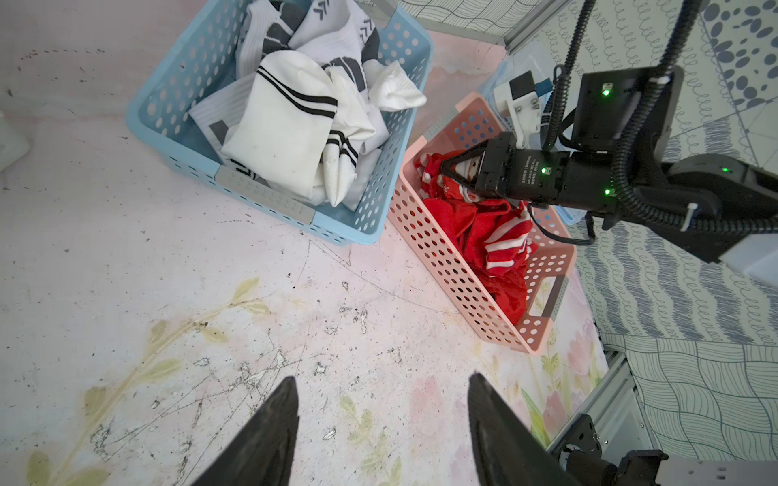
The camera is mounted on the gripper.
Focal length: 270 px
What left-right and up-down translation of the end effector aligns it with the blue basket at (270,197), leaving depth alone in meters? Number only. Use signs: + is right and down.
-0.092, -0.014
What planar move lines the claw up with the white socks, no forward motion in meters? Number only. Use signs: + is right and down.
-0.085, -0.049
Determine the axial distance between the fingertips and the blue basket at (270,197). I need it in meters. Number only.
0.149
Should the hand be moved left or right to match up with the pink basket at (442,269)?
right
Would moving the gripper 0.11 meters in its pointing direction leave it still before the white socks? Write 1 for yes and 0 for no.
1
How deep is the pink basket at (442,269) relative to the fingertips, in the gripper's pointing direction in meters? Number only.
0.242
